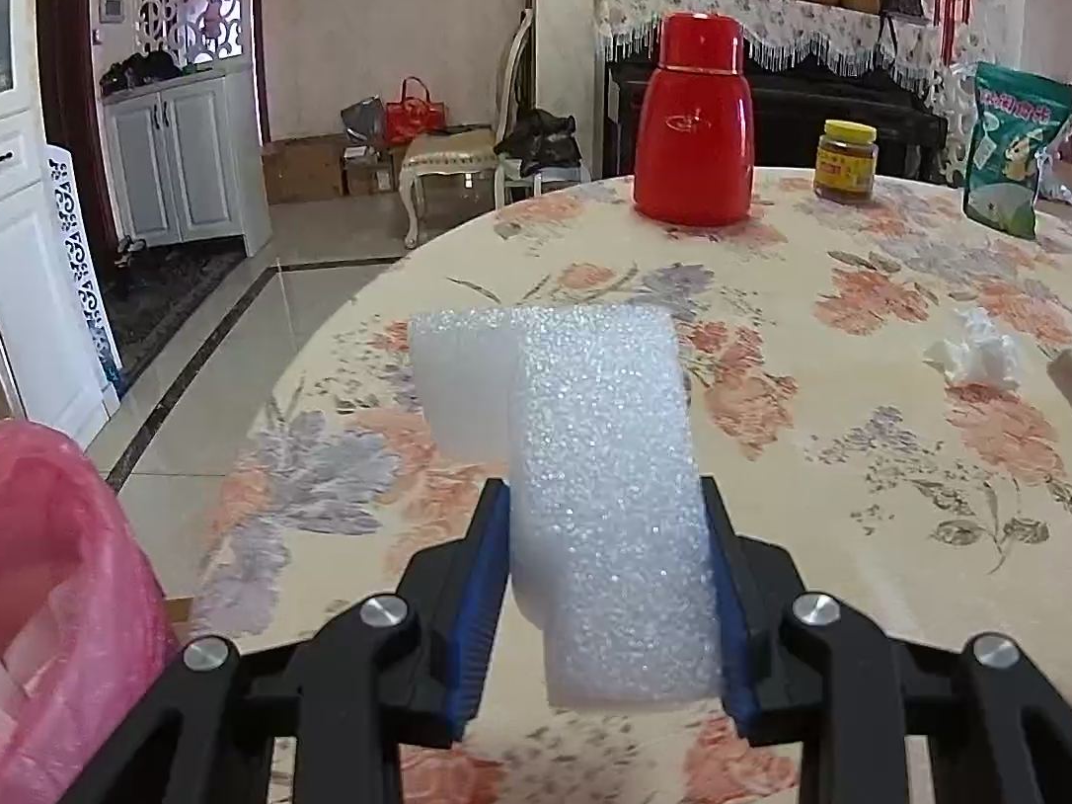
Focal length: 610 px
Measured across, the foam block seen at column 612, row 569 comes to 3.6cm.
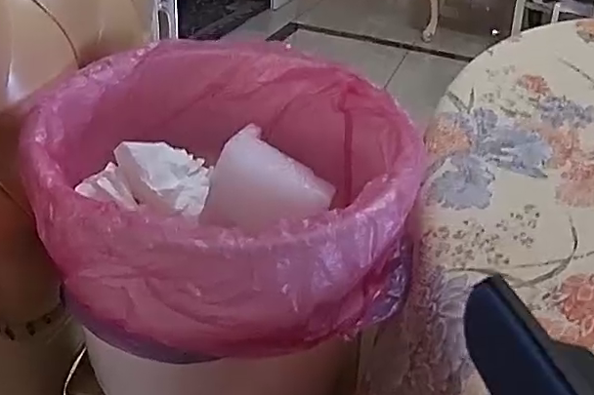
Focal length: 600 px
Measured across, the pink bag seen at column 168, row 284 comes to 20.6cm.
